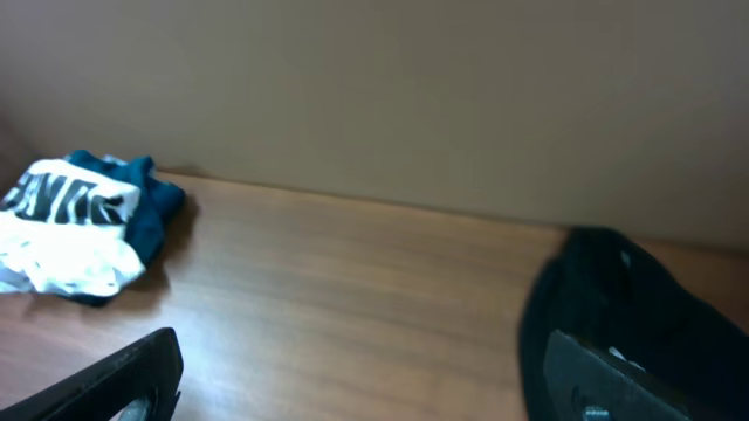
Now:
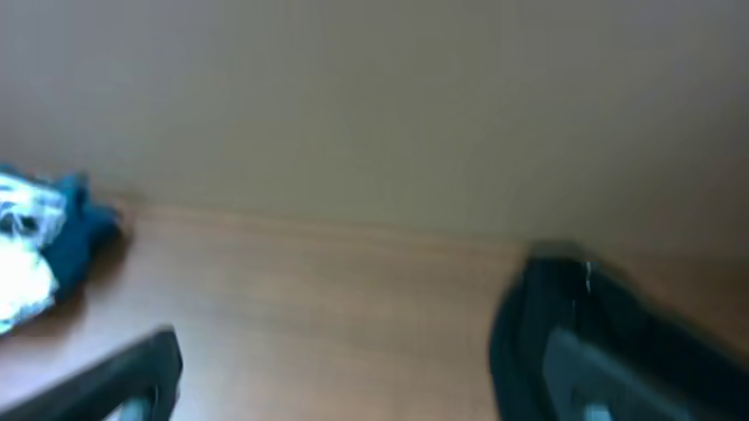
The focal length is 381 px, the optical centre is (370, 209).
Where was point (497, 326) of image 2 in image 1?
[530, 309]
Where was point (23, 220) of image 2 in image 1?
[108, 213]
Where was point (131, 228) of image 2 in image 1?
[194, 204]
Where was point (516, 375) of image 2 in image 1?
[543, 358]
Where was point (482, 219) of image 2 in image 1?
[522, 200]
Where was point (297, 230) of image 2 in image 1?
[342, 205]
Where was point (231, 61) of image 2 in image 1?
[272, 58]
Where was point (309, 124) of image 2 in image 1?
[351, 115]
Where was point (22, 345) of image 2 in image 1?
[123, 317]
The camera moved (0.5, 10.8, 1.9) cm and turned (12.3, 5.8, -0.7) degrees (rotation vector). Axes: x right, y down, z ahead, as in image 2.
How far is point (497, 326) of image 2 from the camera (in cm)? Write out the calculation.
In image 1: (530, 309)
Lens distortion: small
Corrected for the turn = (530, 309) rotated by (-12.3, -5.8, 0.7) degrees = (496, 399)
Parallax in y = 399 - 326 = 73 px
Pixels from centre = 399 - 209 = 190 px
Depth = (focal length * move down - pixels from centre * move ahead) / parallax = (381 * 10.8 - 190 * 1.9) / 73 = (4114.8 - 361) / 73 = 3753.8 / 73 = 51.4 cm
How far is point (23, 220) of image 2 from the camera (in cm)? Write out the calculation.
In image 1: (108, 213)
Lens distortion: small
Corrected for the turn = (108, 213) rotated by (-12.3, -5.8, 0.7) degrees = (38, 296)
Parallax in y = 296 - 220 = 76 px
Pixels from centre = 296 - 209 = 87 px
Depth = (focal length * move down - pixels from centre * move ahead) / parallax = (381 * 10.8 - 87 * 1.9) / 76 = (4114.8 - 165.3) / 76 = 3949.5 / 76 = 52.0 cm
